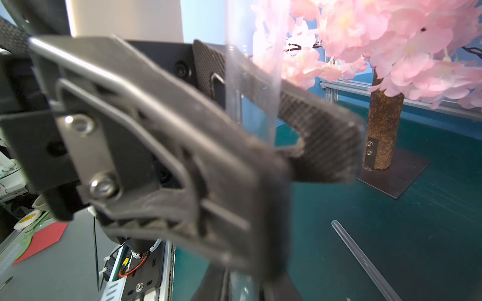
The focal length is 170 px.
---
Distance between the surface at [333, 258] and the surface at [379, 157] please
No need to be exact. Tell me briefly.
It's about 23 cm.

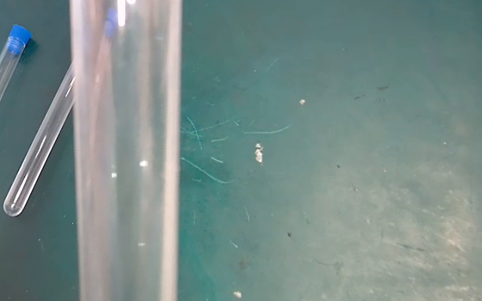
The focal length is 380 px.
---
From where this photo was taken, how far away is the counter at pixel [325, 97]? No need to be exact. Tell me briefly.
26 cm, roughly.

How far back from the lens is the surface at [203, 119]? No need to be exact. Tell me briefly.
Depth: 25 cm.

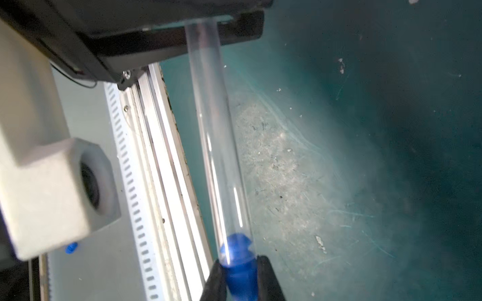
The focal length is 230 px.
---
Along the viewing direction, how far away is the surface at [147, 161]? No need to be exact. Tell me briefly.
It's 33 cm away.

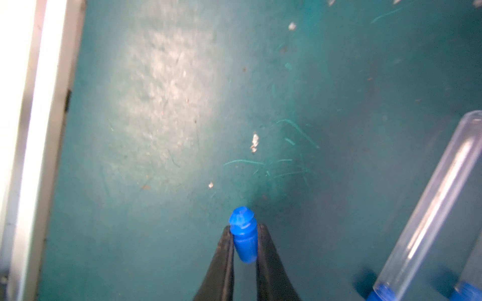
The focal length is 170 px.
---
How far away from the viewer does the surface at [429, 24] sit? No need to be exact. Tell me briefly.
12 cm.

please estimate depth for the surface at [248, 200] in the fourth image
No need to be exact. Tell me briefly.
Depth: 13 cm.

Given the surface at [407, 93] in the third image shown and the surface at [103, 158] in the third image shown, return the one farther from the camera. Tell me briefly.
The surface at [407, 93] in the third image shown, by depth.

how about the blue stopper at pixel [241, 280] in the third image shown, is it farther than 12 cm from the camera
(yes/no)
No

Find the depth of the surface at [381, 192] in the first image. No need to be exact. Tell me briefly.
Maybe 35 cm.

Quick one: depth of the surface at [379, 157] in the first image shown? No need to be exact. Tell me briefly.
The depth is 38 cm.

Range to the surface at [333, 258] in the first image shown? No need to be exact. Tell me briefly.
28 cm or so.

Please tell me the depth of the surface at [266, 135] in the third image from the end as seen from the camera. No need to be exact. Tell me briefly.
About 25 cm.

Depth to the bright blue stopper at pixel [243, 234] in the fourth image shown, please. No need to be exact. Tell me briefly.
It's roughly 8 cm from the lens.

